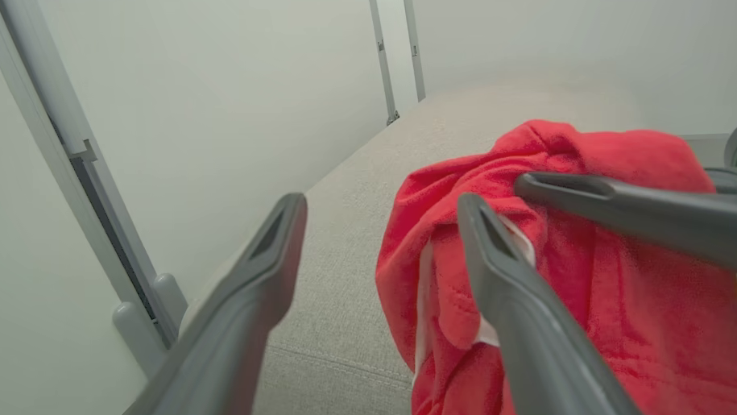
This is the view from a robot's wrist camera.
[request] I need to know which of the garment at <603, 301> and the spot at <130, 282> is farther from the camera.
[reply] the spot at <130, 282>
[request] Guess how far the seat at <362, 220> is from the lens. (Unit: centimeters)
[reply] about 48.3 centimeters
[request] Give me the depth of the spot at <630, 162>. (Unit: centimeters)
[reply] about 12.4 centimeters
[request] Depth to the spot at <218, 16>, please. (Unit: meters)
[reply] about 0.776 meters
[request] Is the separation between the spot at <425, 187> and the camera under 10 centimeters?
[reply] no
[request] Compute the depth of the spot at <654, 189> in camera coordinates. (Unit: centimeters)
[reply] about 11.7 centimeters
